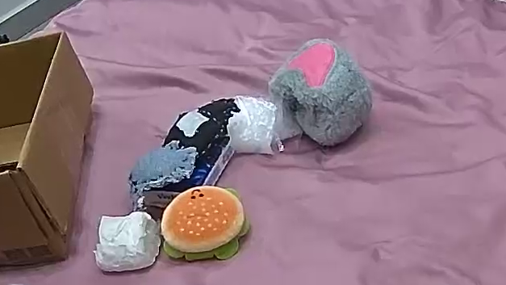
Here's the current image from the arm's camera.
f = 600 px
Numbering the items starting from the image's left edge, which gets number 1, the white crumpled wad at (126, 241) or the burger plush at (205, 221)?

the white crumpled wad

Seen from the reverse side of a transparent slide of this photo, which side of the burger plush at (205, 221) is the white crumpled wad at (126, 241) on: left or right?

right

